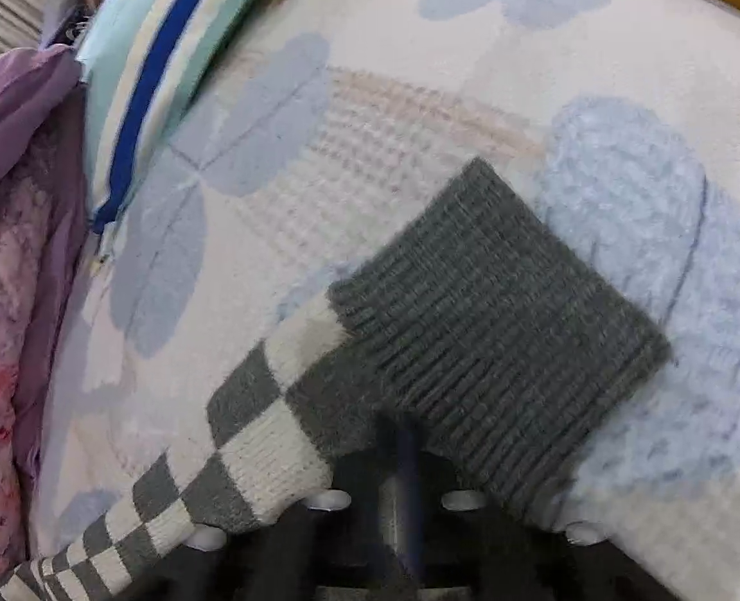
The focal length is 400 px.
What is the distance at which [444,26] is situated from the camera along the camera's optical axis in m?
0.180

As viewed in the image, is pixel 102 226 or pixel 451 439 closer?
pixel 451 439

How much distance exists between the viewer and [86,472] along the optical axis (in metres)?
0.239

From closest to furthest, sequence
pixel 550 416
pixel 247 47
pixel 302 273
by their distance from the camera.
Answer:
pixel 550 416 → pixel 302 273 → pixel 247 47

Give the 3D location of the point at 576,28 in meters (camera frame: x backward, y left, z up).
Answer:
(-0.142, -0.100, 0.137)

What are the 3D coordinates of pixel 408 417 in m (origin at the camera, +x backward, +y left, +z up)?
(-0.119, -0.012, -0.036)

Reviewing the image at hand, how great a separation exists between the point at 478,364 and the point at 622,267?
0.196 ft

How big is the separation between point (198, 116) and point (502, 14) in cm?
23.2

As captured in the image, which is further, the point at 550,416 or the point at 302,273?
the point at 302,273

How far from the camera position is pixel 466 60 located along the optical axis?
166mm

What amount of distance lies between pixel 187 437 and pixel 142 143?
234 mm

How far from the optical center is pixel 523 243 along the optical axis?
0.121 m

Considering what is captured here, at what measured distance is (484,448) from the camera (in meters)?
0.105

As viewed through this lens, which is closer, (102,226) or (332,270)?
(332,270)

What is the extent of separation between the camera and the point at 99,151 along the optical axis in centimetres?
26.9

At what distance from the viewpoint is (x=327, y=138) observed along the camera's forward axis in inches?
7.58

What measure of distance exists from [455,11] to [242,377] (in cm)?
22.5

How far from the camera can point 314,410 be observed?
0.138m

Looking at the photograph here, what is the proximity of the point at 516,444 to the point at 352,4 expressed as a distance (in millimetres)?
287

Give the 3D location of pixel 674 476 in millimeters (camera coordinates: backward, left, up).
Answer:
(-90, -98, -55)

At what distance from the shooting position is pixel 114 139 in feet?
0.859

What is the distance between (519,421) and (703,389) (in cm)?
6.6

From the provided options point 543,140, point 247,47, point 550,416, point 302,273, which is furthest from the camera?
point 247,47
